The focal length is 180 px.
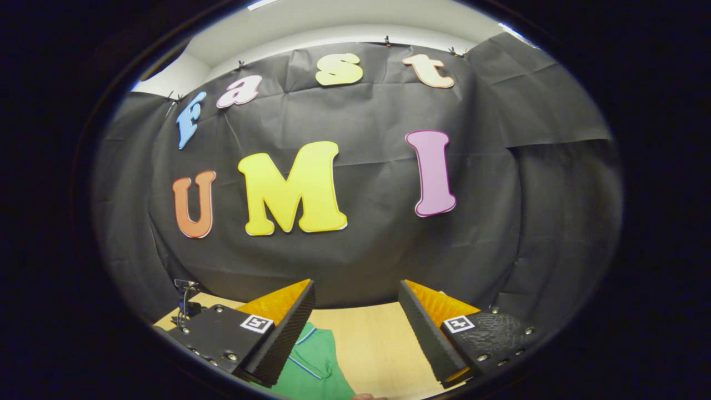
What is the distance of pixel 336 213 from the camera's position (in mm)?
529

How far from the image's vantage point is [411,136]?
546mm

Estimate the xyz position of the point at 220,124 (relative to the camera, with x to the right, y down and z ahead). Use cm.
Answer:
(-57.9, -38.6, 51.8)

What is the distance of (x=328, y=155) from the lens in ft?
1.790

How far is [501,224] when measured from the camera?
520mm

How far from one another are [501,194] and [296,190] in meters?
0.758

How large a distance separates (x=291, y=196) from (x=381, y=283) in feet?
1.437

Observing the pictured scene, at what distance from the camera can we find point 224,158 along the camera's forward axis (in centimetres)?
52.6

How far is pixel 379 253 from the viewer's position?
1.748ft

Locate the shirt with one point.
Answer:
(314, 366)

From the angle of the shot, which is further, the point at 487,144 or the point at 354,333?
the point at 487,144

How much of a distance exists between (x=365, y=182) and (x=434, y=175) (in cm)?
22.7

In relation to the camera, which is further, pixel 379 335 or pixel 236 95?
pixel 236 95

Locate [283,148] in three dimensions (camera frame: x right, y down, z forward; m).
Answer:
(-0.246, -0.216, 0.546)

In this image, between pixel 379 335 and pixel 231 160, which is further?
pixel 231 160

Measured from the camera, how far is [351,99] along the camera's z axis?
57.0cm

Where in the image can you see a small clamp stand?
[186, 305]

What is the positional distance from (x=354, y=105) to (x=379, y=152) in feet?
0.795

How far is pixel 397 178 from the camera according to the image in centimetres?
53.7
